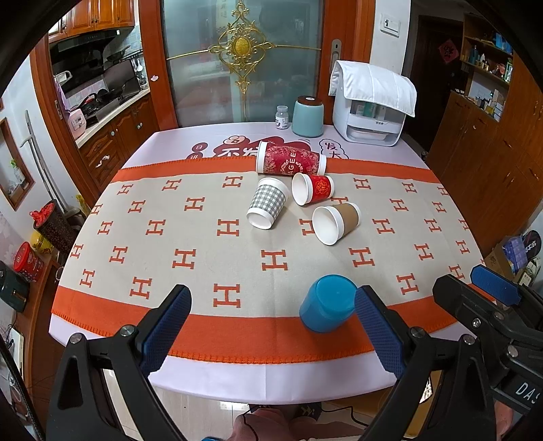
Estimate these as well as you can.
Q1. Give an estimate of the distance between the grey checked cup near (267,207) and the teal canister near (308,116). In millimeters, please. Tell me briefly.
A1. 429 mm or so.

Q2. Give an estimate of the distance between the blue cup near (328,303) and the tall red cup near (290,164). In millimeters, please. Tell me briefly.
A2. 351 mm or so.

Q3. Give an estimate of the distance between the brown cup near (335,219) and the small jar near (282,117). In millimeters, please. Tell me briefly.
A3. 522 mm or so.

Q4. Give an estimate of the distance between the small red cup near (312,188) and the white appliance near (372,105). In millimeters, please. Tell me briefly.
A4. 461 mm or so.

